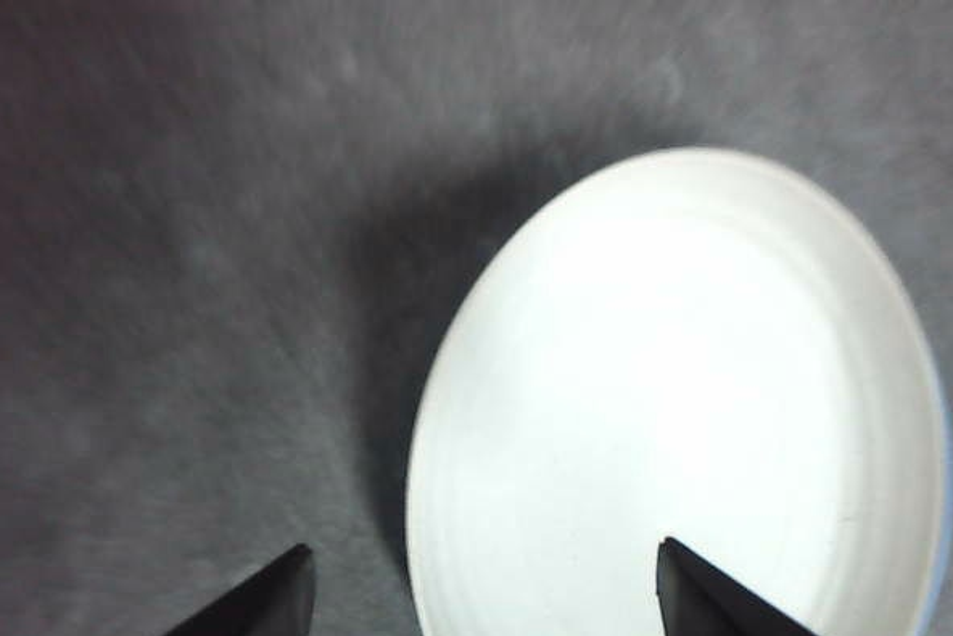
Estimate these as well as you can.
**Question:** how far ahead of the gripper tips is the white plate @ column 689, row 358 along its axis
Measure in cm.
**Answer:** around 13.8 centimeters

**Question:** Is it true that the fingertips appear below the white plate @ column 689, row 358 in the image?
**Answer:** yes

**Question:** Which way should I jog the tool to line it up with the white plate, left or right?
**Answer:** right

